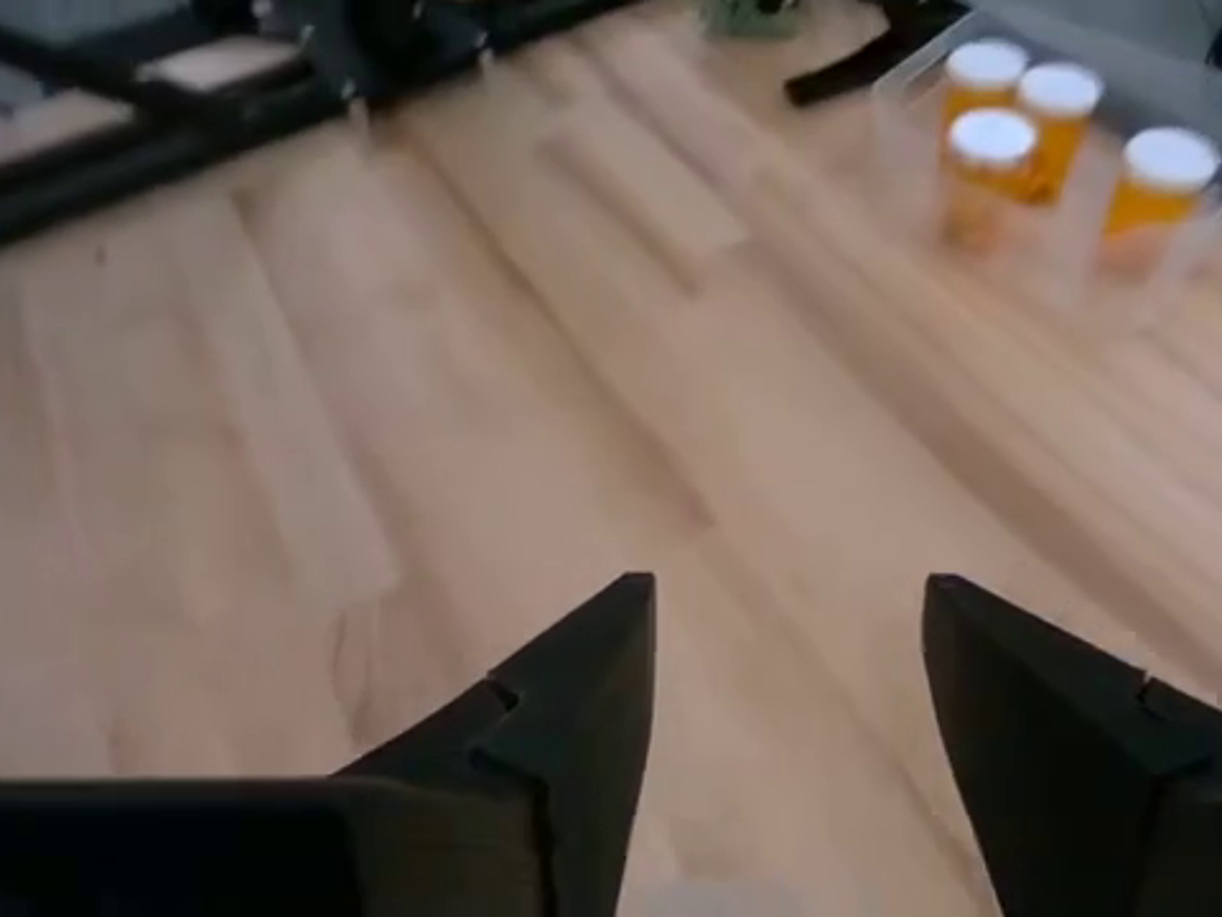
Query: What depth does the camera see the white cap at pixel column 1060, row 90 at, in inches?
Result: 18.7 in
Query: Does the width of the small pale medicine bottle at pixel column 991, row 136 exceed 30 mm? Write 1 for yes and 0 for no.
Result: 1
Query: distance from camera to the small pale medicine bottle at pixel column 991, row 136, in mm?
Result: 460 mm
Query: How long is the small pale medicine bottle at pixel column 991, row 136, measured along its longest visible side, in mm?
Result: 77 mm
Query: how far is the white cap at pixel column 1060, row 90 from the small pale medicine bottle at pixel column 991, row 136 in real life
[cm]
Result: 5.9 cm
